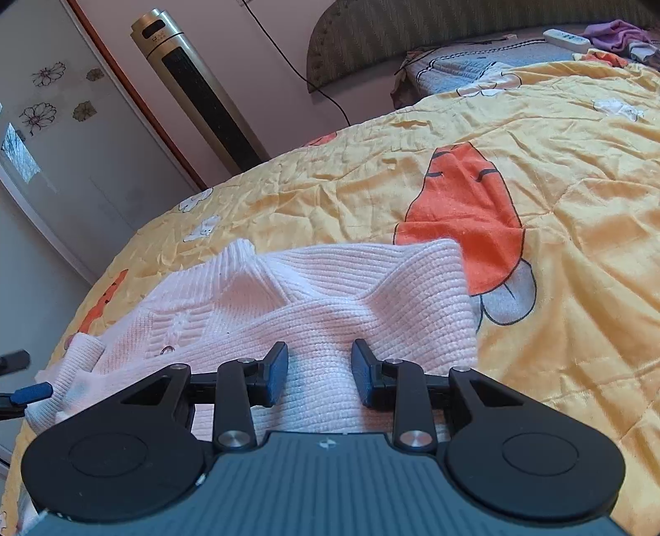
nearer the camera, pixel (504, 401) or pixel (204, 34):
pixel (504, 401)
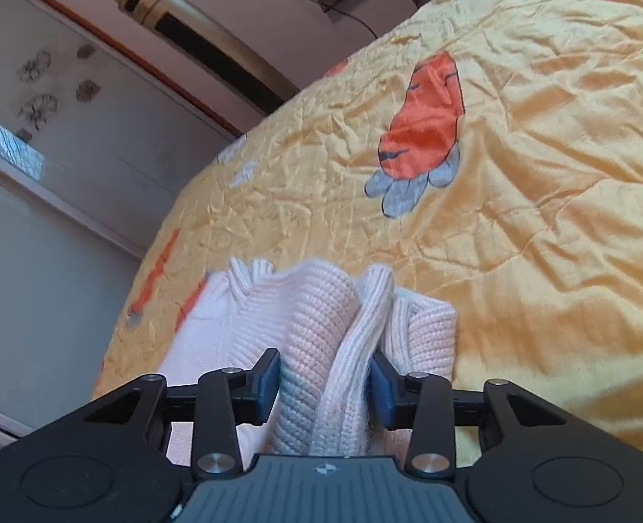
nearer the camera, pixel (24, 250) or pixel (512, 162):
pixel (512, 162)
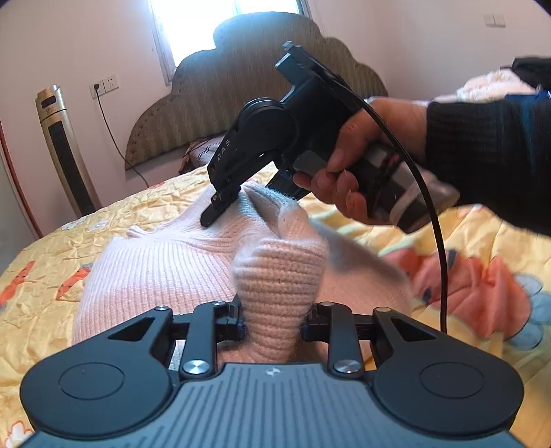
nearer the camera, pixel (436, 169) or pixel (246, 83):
pixel (436, 169)
